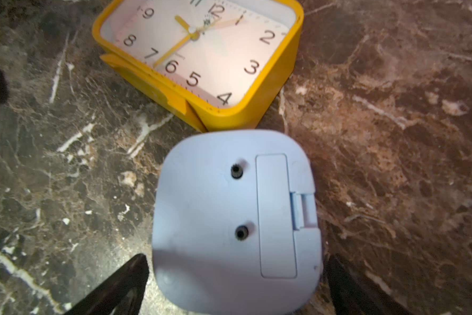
Query: What distance is the yellow alarm clock @ (x=201, y=51) from the robot's fingertips?
Result: Close to 14 centimetres.
